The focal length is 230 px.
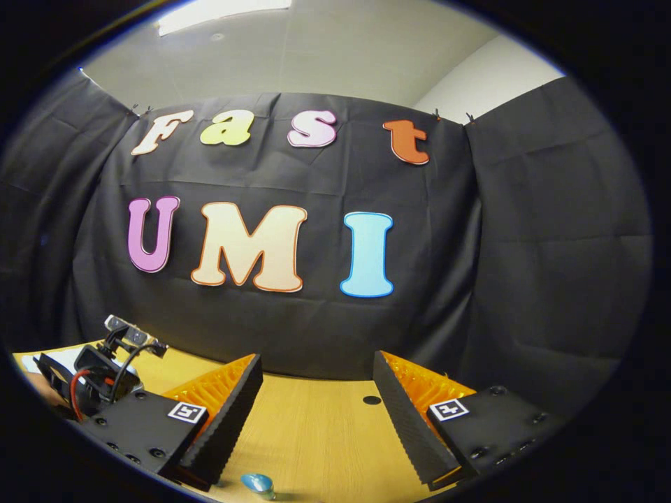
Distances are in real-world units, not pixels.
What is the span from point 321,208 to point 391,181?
1.003ft

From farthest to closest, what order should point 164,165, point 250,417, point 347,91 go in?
point 347,91
point 164,165
point 250,417

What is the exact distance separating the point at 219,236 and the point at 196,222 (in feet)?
0.36

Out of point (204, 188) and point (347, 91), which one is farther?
point (347, 91)

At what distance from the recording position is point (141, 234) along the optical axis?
2.007ft

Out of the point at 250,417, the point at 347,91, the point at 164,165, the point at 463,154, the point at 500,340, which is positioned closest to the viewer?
the point at 250,417

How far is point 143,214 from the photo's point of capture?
616 mm

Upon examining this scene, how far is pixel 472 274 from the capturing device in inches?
31.46

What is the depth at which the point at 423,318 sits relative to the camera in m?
0.76

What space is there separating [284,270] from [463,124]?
1.31 m

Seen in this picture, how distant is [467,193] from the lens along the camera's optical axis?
0.83 metres

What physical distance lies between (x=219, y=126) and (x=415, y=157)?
0.88 metres

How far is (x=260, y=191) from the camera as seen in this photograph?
741 mm

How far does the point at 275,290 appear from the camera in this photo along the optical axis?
0.69 meters

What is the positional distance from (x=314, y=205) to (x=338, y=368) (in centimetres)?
65.6

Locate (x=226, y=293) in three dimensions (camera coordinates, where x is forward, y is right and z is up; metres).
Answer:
(0.665, -0.358, -0.157)

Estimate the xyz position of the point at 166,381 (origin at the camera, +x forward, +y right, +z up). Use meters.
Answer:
(0.418, -0.497, -0.441)

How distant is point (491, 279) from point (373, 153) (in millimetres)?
734

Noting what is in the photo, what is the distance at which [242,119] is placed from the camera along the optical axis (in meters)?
0.79

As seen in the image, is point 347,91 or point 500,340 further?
point 347,91

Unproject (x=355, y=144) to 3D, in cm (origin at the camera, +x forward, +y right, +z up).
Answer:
(83.1, 8.9, 49.7)

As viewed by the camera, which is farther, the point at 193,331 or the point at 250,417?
the point at 193,331

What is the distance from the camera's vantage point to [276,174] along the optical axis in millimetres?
767
